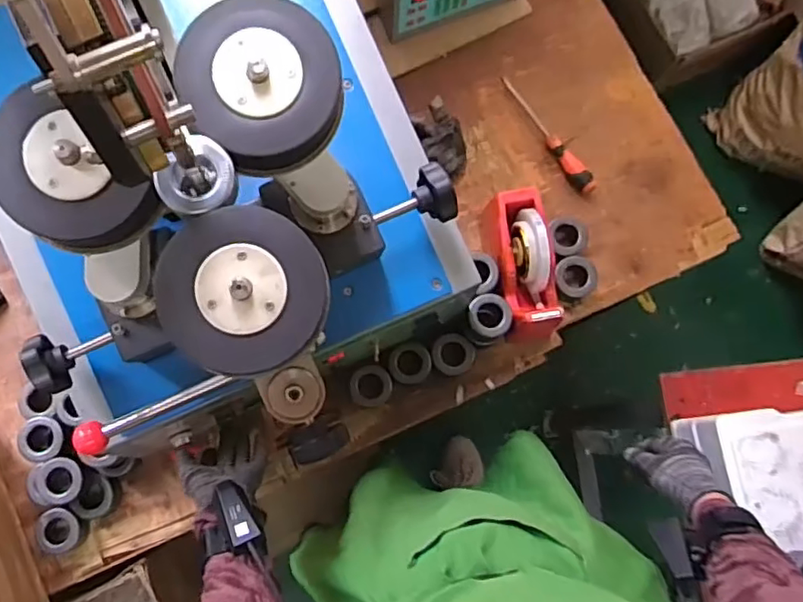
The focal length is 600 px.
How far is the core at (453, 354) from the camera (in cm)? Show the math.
Endpoints: (431, 354), (476, 354)
Actual size ≈ 6.5 cm
Size in pixels = 476 - 431 = 45 px
Depth = focal length · actual size / size in pixels = 600 · 6.5 / 45 = 86.7 cm
